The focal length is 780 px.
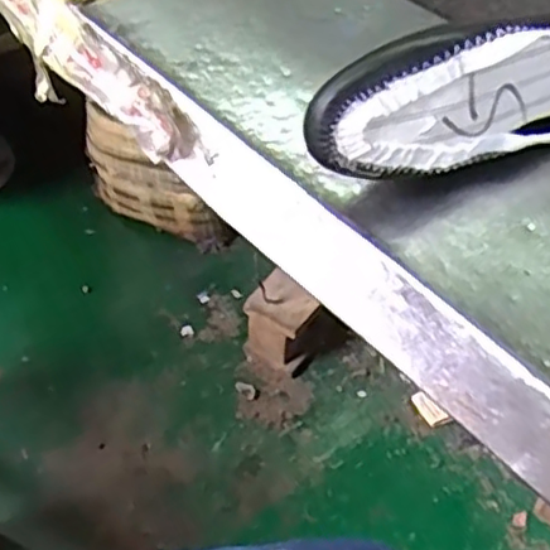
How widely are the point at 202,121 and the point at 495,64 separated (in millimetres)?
196

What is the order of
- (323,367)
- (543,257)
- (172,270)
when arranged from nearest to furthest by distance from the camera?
(543,257)
(323,367)
(172,270)

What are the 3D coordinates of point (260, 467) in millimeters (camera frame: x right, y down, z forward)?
(-22, 276, 1126)

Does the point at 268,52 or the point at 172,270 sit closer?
the point at 268,52

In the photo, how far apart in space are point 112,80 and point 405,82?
266 mm

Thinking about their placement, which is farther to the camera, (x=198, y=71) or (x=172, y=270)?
(x=172, y=270)

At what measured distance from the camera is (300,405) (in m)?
1.202

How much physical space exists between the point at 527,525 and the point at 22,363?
771 millimetres

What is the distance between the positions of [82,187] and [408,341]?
3.791ft

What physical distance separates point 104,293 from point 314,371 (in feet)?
1.261

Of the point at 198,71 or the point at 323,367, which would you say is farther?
the point at 323,367

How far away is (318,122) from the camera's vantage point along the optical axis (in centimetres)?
43.2

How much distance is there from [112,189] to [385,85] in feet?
3.387

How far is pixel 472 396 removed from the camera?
41.9cm

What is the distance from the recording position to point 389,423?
1184mm

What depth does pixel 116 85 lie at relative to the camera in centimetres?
59.5

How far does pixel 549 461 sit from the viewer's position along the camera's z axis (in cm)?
39.4

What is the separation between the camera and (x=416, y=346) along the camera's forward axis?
0.440 meters

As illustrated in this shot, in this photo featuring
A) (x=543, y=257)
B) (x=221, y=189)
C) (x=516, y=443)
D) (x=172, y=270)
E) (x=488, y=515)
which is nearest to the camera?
(x=516, y=443)

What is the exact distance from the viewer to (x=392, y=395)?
1217 mm

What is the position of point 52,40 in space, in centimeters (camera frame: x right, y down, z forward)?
(-19.1, -20.1, 64.9)

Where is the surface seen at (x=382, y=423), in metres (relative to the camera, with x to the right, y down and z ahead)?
(0.158, 0.220, 1.182)

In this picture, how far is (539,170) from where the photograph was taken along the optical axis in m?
0.506
